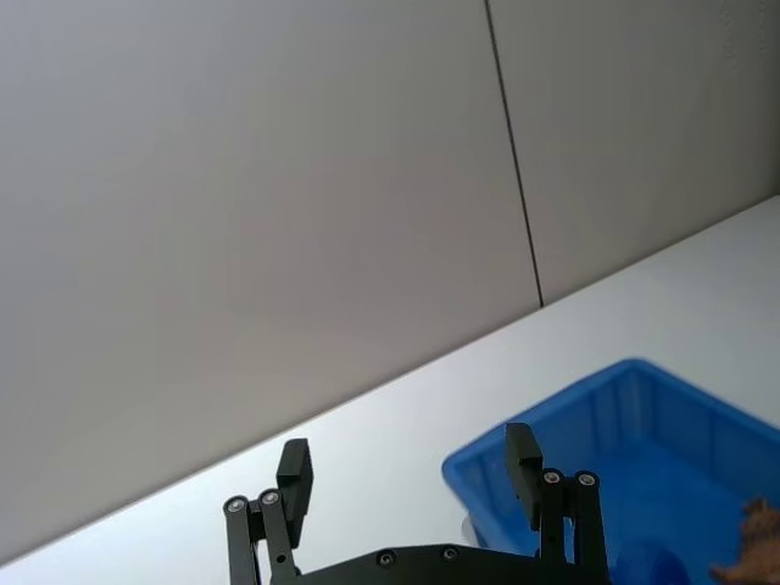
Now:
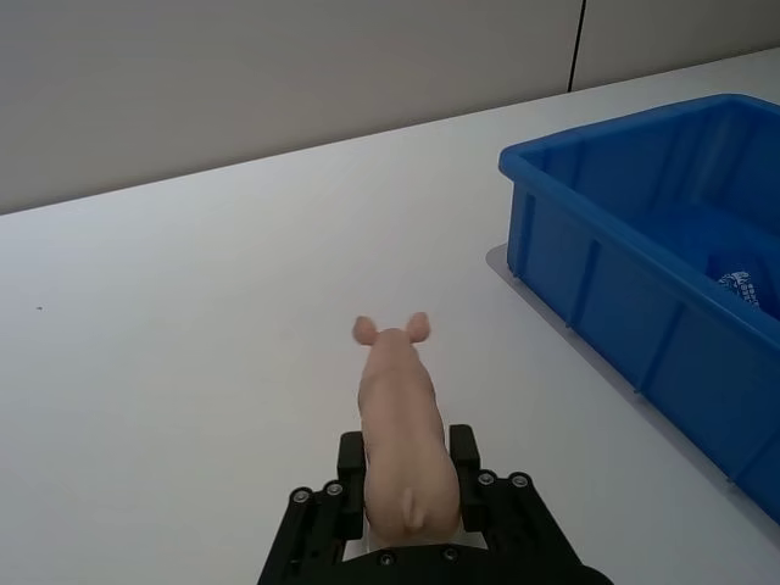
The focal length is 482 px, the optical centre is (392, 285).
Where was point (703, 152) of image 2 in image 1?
[625, 404]
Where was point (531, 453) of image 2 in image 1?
out of view
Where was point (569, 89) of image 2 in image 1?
[542, 304]
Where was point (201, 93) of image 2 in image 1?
[243, 392]
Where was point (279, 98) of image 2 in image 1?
[301, 379]
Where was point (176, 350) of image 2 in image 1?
out of view
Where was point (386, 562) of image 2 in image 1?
on the gripper
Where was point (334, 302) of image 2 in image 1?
out of view
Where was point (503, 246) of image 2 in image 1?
hidden
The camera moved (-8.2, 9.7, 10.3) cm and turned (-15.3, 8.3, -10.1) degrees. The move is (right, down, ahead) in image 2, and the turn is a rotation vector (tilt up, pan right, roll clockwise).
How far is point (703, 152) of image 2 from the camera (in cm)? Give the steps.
Match in image 1: (625, 404)
Lens distortion: small
Corrected for the turn = (625, 404) rotated by (15.3, -8.3, 10.1) degrees = (526, 300)
Shift in x = 526 - 703 = -177 px
Pixels from centre = 526 - 392 = 134 px
Depth = (focal length * move right - pixels from centre * move ahead) / shift = (482 * (-8.2) - 134 * 10.3) / (-177) = (-3952.4 - 1380.2) / (-177) = -5332.6 / (-177) = 30.1 cm
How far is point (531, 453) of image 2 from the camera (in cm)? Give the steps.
Match in image 1: out of view, so can't triangulate
Estimated depth ≈ 19.2 cm
